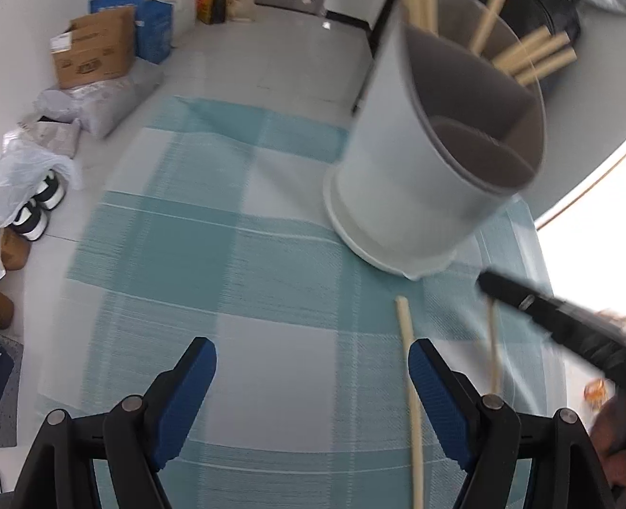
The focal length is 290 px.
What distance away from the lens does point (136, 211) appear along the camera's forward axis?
0.173m

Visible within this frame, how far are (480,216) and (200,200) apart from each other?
0.176 metres

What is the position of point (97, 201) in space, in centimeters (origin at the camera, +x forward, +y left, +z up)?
(16.7, 15.4, 4.0)

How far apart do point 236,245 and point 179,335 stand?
0.218ft

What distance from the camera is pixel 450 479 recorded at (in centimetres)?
13.9

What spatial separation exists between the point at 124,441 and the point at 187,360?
3.9cm

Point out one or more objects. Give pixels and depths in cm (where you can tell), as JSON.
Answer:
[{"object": "white holder", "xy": [412, 181], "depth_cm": 13.3}, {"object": "blue-and-white checked cloth", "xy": [226, 267], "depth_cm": 17.4}, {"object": "brown carton", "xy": [95, 48]}]

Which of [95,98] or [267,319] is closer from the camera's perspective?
[267,319]

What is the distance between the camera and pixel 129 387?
0.404 ft

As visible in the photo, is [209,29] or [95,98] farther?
[209,29]

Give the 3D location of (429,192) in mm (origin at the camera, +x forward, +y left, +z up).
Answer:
(132, -56, 30)

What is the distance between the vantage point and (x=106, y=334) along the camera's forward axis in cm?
13.2

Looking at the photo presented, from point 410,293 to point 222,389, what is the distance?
0.459 feet

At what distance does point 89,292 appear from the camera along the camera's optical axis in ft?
0.454

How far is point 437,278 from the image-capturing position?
0.214 meters

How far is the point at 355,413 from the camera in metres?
0.151

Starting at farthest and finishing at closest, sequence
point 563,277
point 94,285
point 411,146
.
point 563,277 > point 94,285 > point 411,146

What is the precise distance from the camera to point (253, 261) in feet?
0.593
